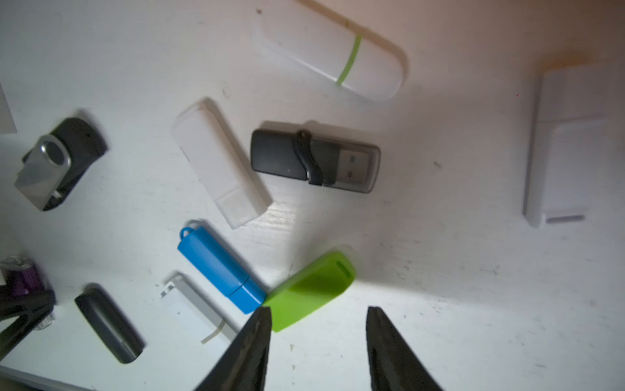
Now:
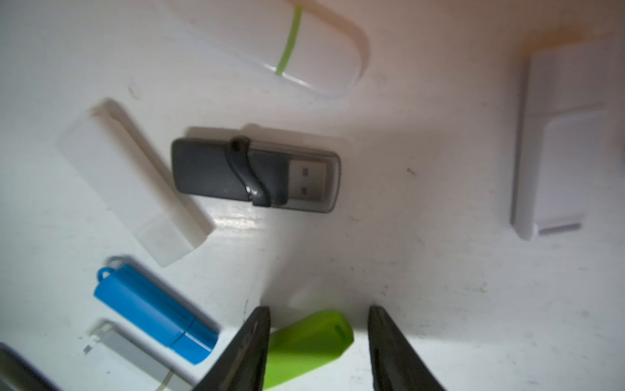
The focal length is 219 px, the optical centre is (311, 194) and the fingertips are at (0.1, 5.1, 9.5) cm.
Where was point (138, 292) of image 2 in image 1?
[210, 249]
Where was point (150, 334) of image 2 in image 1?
[214, 285]
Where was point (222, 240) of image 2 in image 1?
[278, 212]
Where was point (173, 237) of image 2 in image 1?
[244, 205]
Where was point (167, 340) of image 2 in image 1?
[227, 291]
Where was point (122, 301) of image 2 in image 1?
[197, 256]
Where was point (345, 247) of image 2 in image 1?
[377, 224]
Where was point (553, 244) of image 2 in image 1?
[560, 235]
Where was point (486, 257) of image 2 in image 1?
[499, 242]
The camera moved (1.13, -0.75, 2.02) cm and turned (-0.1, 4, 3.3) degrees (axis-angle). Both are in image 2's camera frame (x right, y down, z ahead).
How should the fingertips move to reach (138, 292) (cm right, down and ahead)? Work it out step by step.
Same point in image 1: (210, 249)
Lens distortion: small
Corrected for the turn = (210, 249) rotated by (0.1, -4, -3.3) degrees = (194, 257)
Disparity in x = 194 - 138 = 56 px
Pixels from centre = 194 - 311 = -117 px
Depth = (focal length * move right - pixels from centre * move ahead) / disparity = (219 * 1.13 - (-117) * 2.02) / 56 = (247.47 - (-236.34)) / 56 = 483.81 / 56 = 8.6 cm
Right of the camera ≈ -6.8 cm
Down from the camera ≈ 3.6 cm
Offset = (right, down, depth) - fingertips = (-6.8, 3.6, 8.6) - (0.1, 5.1, 9.5) = (-6.9, -1.5, -0.9) cm
Would closing now pinch that exact spot? no
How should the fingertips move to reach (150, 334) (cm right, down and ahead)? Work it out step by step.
Same point in image 1: (214, 285)
Lens distortion: small
Corrected for the turn = (214, 285) rotated by (0.1, -4, -3.3) degrees = (201, 294)
Disparity in x = 201 - 150 = 51 px
Pixels from centre = 201 - 311 = -110 px
Depth = (focal length * move right - pixels from centre * move ahead) / disparity = (219 * 1.13 - (-110) * 2.02) / 51 = (247.47 - (-222.2)) / 51 = 469.67 / 51 = 9.2 cm
Right of the camera ≈ -6.8 cm
Down from the camera ≈ 5.5 cm
Offset = (right, down, depth) - fingertips = (-6.8, 5.5, 9.2) - (0.1, 5.1, 9.5) = (-6.9, 0.4, -0.3) cm
Would closing now pinch that exact spot? no
